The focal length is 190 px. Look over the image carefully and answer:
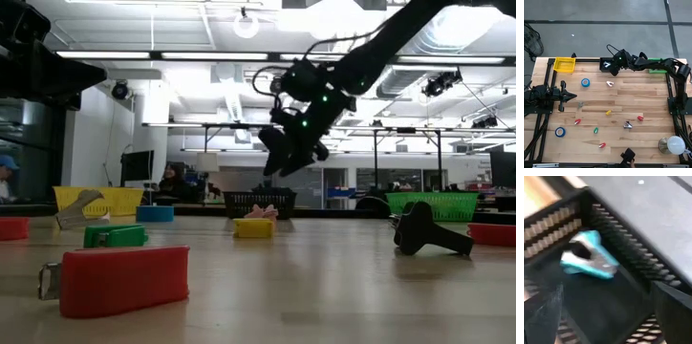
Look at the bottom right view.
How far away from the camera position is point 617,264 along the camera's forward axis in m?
0.210

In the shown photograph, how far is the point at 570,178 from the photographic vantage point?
9.71 inches

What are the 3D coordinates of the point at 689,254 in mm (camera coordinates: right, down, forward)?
(530, -36, 1252)

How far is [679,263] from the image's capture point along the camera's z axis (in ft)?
3.980

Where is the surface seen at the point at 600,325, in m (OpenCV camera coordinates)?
(-0.007, 0.064, 0.180)

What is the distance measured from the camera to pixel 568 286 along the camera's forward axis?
0.191 m

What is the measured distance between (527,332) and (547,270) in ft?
0.467

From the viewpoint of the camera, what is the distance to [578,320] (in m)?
0.179

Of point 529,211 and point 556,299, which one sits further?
point 529,211

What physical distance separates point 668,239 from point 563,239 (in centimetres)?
117.1

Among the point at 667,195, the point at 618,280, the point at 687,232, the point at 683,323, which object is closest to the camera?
the point at 683,323

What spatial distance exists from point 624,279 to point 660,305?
0.110 meters

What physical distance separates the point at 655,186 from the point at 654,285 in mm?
1549

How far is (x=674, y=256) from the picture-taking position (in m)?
1.230

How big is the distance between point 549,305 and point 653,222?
1.325m

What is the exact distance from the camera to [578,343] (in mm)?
138

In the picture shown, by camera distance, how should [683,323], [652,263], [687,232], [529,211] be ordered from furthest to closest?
[687,232] > [529,211] > [652,263] > [683,323]

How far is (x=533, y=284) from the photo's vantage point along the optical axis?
0.531ft

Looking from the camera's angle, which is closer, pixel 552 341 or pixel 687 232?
pixel 552 341

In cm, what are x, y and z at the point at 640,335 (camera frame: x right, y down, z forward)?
(2.8, 6.6, 16.6)

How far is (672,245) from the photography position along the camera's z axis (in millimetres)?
1264

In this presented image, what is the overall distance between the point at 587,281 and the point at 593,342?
2.35 inches

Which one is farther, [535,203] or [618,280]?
[535,203]
